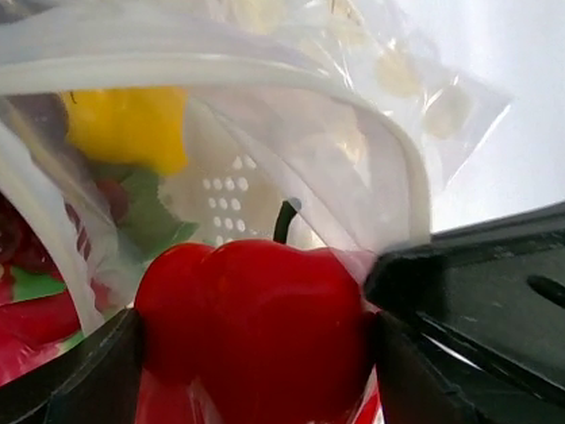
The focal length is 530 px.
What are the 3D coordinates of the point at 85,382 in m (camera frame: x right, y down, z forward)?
(-0.036, 0.031, 0.092)

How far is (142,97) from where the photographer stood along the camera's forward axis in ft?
0.755

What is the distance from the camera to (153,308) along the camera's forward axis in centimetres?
13.6

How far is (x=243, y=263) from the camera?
131mm

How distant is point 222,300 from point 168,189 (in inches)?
5.69

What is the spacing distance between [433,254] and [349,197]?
2.5 cm

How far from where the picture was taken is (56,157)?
0.692 feet

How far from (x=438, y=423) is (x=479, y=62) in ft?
1.258

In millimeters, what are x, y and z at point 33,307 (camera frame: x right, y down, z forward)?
(-91, 35, 188)

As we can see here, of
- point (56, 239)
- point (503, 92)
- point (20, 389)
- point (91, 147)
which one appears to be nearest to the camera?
point (20, 389)

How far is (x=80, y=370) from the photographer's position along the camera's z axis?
94 mm

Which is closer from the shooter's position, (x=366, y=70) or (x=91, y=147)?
(x=91, y=147)

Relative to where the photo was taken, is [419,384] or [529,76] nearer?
[419,384]

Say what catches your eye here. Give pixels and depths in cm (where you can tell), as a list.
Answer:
- red toy pepper (249, 386): 12.4 cm
- white basket (229, 191): 27.8 cm
- pale zipper (175, 51)

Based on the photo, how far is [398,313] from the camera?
4.95 inches

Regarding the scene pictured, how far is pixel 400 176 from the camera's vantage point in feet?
0.417

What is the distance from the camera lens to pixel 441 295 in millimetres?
122

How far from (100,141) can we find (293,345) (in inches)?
5.53
